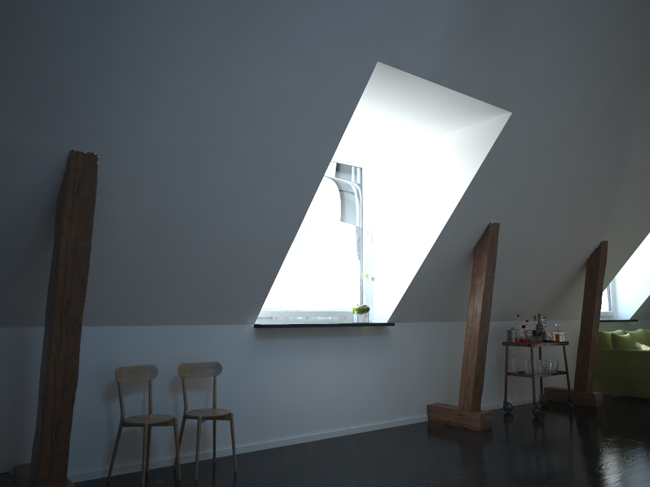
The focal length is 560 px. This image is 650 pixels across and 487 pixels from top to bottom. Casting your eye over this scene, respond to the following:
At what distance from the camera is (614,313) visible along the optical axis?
849 centimetres

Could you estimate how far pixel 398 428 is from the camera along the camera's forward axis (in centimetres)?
508

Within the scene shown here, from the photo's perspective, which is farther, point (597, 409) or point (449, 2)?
point (597, 409)

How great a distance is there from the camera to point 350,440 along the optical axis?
4.62m

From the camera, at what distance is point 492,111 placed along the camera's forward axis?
4.35m

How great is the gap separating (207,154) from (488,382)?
4.27 metres

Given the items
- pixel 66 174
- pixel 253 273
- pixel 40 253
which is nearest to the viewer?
pixel 66 174

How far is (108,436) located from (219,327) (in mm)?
1036

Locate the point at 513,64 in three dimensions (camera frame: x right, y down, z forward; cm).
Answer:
(136, -129, 406)

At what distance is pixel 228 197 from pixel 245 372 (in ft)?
4.83

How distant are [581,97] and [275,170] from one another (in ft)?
9.12

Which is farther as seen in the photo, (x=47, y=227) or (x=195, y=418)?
(x=195, y=418)

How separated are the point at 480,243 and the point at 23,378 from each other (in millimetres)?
3783

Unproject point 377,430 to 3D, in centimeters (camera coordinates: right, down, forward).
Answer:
(46, 167, 500)

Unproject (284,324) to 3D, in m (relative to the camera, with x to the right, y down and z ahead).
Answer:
(-0.32, 0.64, 4.41)

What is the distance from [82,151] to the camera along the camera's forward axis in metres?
2.92

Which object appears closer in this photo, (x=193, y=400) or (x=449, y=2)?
(x=449, y=2)

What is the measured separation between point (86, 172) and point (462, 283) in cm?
371

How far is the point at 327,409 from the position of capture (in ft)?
15.5

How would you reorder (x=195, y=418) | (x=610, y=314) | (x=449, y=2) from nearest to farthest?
1. (x=449, y=2)
2. (x=195, y=418)
3. (x=610, y=314)

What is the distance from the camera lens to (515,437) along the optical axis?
15.6 ft

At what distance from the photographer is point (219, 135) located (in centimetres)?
325

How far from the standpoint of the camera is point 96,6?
2.56 meters
